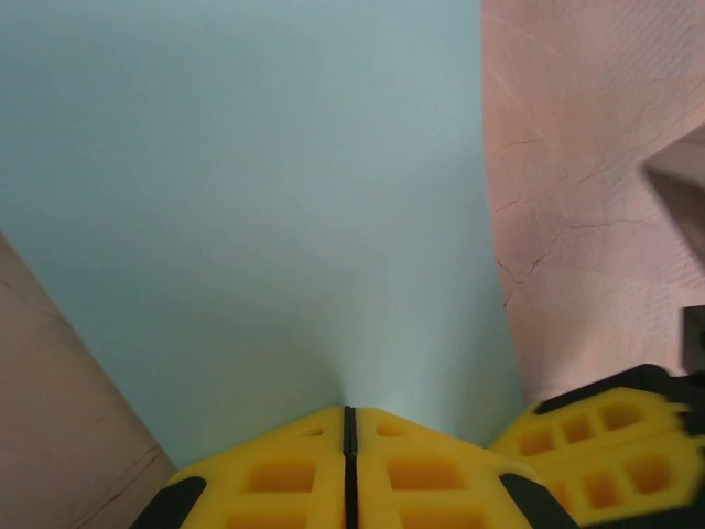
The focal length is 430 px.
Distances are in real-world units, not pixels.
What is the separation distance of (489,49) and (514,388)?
10.7 centimetres

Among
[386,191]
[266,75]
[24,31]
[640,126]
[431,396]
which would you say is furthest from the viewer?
[640,126]

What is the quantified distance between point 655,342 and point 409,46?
269 mm

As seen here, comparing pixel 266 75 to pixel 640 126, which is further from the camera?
pixel 640 126

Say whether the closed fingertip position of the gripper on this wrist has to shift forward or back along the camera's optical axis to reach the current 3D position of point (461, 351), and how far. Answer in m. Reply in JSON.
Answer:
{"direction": "forward", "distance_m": 0.029}

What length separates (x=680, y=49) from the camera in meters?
0.209

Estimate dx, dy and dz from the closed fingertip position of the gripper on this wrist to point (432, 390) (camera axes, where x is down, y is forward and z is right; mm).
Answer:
(-2, 22, 22)

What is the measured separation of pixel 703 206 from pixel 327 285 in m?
0.086

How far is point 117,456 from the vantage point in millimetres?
64

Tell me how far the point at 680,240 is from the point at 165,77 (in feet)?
1.026

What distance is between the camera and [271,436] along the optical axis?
0.075 m

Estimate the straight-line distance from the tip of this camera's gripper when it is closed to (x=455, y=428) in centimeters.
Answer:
4.7

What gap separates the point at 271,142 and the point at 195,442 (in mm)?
52

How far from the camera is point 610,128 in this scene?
0.168m

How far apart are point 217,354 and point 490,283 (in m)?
0.084

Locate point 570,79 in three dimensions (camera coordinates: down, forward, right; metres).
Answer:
(-0.061, 0.140, 0.073)

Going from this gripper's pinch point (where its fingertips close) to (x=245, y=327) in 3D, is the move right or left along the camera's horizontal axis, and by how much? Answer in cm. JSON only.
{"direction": "left", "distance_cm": 1.8}

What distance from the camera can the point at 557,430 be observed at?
12.3 centimetres

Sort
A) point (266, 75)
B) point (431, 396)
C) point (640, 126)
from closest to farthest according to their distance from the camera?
point (266, 75), point (431, 396), point (640, 126)

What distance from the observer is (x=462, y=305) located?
0.118 meters

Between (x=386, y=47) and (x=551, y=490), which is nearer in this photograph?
(x=386, y=47)

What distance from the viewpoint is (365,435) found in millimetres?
75

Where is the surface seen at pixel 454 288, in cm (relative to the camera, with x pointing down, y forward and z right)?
(0.6, 11.5, 2.9)

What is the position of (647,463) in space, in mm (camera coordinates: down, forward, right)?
(47, 102, 71)

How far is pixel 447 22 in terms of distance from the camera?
0.097 metres

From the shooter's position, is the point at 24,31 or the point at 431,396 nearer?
the point at 24,31

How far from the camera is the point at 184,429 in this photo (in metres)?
0.071
